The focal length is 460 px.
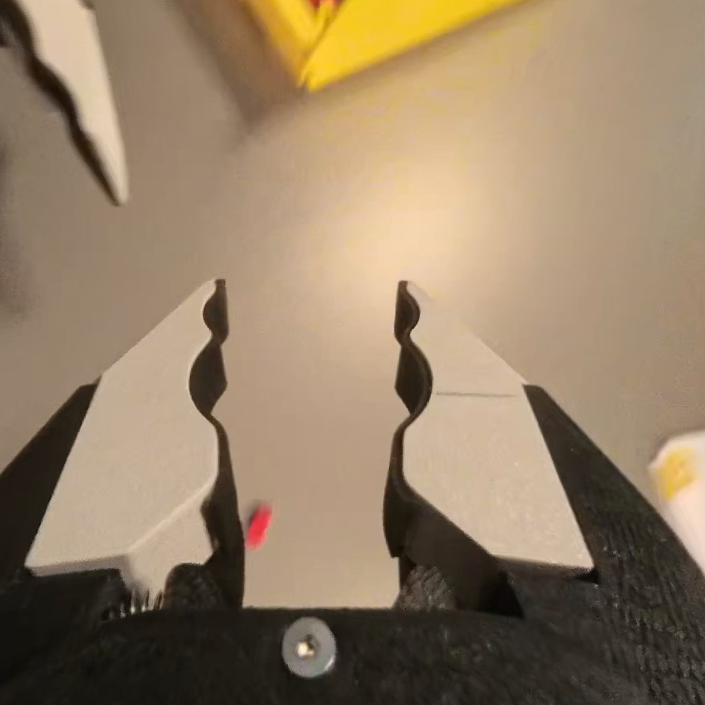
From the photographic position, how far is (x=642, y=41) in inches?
14.91

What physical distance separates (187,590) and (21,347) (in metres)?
0.222

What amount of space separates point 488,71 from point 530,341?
7.64 inches

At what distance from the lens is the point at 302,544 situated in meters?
0.256

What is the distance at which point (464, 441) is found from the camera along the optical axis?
83 mm

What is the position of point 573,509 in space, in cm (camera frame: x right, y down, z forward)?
(3.2, 2.3, 7.3)

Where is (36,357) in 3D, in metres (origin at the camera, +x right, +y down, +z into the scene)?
(-0.162, 0.002, 0.223)

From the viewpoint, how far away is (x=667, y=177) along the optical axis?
0.370 metres

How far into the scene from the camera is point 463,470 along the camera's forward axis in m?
0.078

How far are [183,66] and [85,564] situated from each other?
29.0cm

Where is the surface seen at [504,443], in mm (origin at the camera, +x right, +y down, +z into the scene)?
(25, 15, 83)

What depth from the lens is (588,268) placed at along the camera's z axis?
337 mm

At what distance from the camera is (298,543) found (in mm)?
255

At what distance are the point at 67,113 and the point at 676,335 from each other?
0.393 metres

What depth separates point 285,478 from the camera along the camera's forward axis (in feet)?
0.841

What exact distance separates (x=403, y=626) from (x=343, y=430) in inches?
8.51

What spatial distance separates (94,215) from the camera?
0.779 feet
